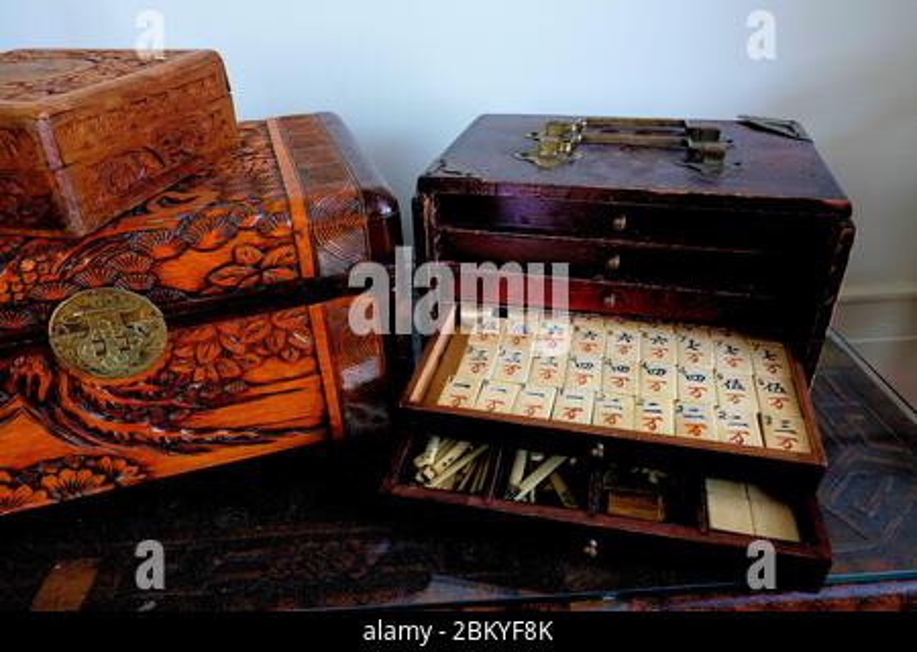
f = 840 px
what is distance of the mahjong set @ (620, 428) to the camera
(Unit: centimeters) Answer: 42.9 cm.
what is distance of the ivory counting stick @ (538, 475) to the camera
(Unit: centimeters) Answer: 46.5 cm.
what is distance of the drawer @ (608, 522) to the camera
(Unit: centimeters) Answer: 41.7 cm.
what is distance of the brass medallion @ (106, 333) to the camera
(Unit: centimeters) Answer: 43.7 cm.
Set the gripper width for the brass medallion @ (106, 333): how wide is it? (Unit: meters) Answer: 0.062 m.
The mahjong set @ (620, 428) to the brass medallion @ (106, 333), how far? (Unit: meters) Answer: 0.271 m.
